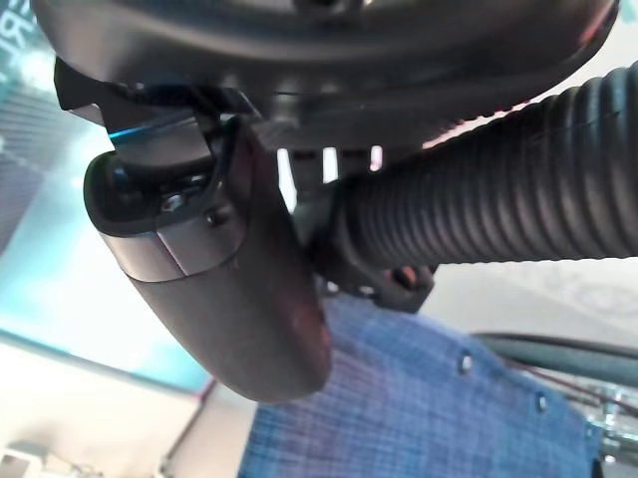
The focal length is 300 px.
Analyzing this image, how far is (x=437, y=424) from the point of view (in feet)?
0.564

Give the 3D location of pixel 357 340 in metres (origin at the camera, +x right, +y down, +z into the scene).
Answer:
(0.020, 0.044, 0.148)

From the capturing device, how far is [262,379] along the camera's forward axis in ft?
0.263

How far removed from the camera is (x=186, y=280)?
5.9 centimetres

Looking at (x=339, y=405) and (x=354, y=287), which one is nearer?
(x=354, y=287)

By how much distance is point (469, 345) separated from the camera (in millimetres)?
193

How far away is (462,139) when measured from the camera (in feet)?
0.199

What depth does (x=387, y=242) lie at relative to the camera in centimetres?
7.1

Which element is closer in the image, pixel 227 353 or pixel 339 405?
pixel 227 353

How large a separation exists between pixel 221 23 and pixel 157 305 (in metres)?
0.054

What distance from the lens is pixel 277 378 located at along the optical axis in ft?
0.263

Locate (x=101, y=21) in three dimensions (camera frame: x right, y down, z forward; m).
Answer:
(-0.029, -0.031, 0.041)

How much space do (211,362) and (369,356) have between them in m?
0.097

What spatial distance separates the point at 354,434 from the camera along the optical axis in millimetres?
150

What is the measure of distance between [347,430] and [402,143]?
0.454ft

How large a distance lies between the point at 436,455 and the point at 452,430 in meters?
0.017

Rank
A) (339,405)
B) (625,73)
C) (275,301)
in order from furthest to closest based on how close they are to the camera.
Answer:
(339,405) → (275,301) → (625,73)

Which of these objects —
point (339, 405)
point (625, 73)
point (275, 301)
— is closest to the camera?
point (625, 73)

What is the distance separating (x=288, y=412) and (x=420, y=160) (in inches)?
4.69

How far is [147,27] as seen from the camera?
0.041m

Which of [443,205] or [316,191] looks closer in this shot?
[443,205]

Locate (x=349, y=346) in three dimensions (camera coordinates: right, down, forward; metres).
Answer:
(0.016, 0.047, 0.148)
